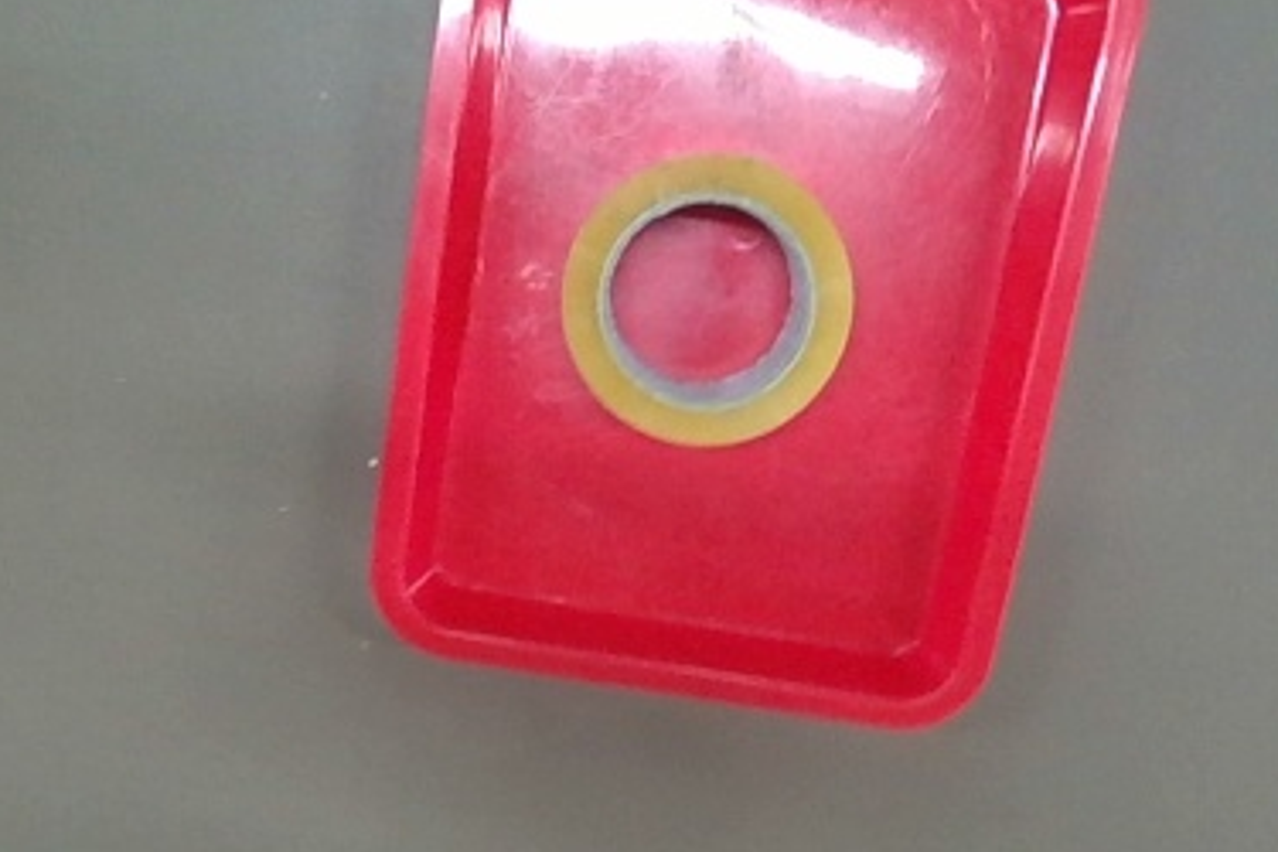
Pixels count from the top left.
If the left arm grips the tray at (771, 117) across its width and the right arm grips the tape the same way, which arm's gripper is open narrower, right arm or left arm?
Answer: right arm
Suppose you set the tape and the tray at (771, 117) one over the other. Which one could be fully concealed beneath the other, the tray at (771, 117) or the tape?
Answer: the tape
